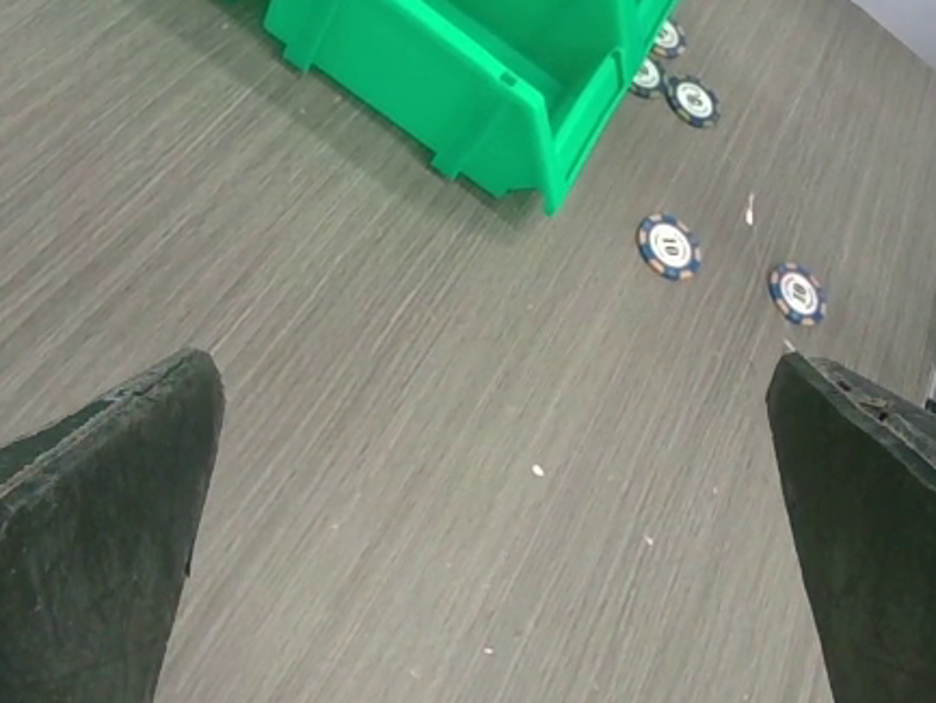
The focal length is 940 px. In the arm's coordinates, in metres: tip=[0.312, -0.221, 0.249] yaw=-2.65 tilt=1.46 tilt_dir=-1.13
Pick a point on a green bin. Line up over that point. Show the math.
Green bin: pixel (472, 72)
Where the gripper would land: (239, 642)
Offset right in the image ≈ 0.052 m
Offset up in the image ≈ 0.234 m
Image right, in the arm's axes = (cos(yaw), sin(yaw)) = (cos(-2.65), sin(-2.65)) = (-0.882, -0.472)
Image up, in the arm's axes = (-sin(yaw), cos(yaw)) = (0.472, -0.882)
Move = offset right × image right + offset up × image up = 0.052 × (-0.882, -0.472) + 0.234 × (0.472, -0.882) = (0.065, -0.231) m
New position = tip + move = (0.312, -0.221) + (0.065, -0.231) = (0.377, -0.452) m
Distance to move = √(0.065² + (-0.231)²) = 0.240 m
Lined up to begin with (within 0.02 m)? 0.240 ≥ 0.02, so no
